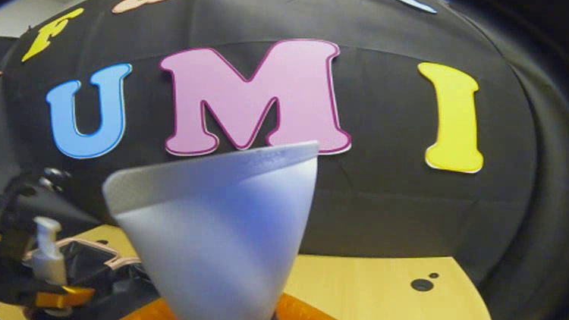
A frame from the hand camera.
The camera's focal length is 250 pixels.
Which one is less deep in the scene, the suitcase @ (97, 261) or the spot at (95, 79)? suitcase @ (97, 261)
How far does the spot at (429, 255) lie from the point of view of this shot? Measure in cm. 48.4
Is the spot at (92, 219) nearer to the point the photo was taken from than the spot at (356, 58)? no
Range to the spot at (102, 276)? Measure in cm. 29.7
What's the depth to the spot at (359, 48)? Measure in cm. 43.9
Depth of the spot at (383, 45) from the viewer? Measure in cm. 43.3
